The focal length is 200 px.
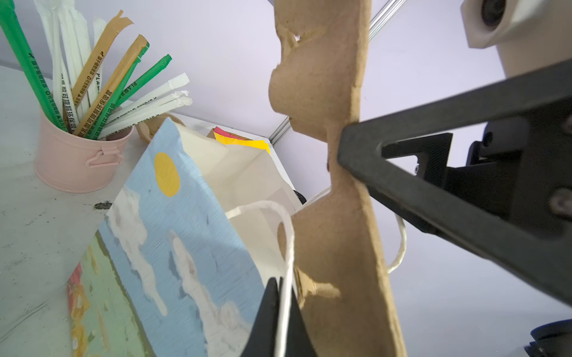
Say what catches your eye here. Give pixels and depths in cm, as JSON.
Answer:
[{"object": "paper bag", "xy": [186, 216], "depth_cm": 12.7}]

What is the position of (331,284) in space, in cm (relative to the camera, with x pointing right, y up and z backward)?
(2.3, -4.6, -9.1)

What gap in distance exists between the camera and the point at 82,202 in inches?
12.16

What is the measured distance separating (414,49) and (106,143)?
81.7cm

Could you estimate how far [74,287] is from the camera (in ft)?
0.751

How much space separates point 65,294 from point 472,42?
446mm

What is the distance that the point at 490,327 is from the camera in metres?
0.524

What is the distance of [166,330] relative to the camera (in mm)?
137

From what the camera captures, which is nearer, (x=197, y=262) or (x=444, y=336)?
(x=197, y=262)

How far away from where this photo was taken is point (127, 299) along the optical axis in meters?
0.160

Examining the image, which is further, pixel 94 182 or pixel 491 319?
pixel 491 319

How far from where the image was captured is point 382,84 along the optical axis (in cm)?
68.2

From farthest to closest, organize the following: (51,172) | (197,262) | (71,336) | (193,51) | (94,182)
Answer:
(193,51), (94,182), (51,172), (71,336), (197,262)

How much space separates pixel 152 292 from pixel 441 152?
224 millimetres

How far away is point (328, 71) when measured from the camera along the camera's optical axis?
0.086 m

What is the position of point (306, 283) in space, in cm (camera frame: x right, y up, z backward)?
(1.2, -4.9, -9.8)

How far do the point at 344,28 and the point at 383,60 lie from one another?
2.454ft

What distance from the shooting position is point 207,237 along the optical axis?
0.120m
